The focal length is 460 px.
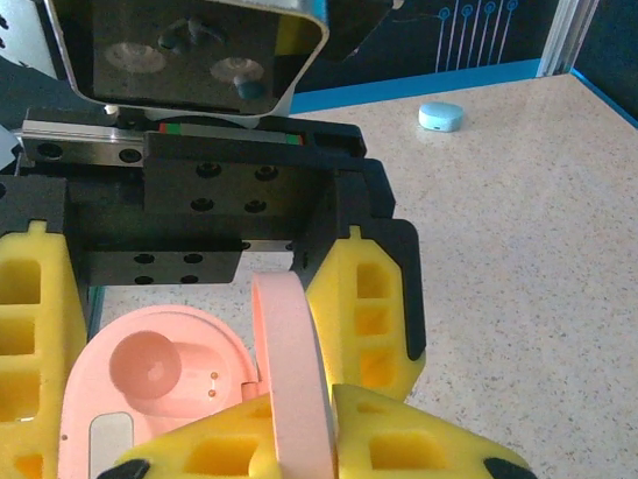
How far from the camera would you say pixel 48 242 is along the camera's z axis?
0.100m

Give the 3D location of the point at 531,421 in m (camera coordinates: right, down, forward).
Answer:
(0.173, 0.148, 0.372)

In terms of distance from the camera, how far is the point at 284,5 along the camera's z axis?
0.218 ft

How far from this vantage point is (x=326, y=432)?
66mm

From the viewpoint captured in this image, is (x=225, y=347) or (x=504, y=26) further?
(x=504, y=26)

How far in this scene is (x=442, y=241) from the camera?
0.507m

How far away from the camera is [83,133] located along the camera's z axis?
116mm

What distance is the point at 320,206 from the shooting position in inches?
5.42

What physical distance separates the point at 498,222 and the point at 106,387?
50.1 cm

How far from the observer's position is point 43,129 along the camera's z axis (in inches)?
4.50

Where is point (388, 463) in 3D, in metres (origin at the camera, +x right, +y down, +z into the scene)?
(0.011, 0.035, 0.071)

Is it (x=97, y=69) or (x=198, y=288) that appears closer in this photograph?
(x=97, y=69)

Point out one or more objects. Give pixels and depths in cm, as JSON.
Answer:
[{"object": "upright lid", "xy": [291, 375], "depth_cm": 6.9}]

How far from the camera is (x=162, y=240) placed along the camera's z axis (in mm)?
141

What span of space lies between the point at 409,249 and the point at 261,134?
54 millimetres

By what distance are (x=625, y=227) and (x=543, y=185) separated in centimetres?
9.9

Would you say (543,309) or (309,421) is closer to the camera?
(309,421)
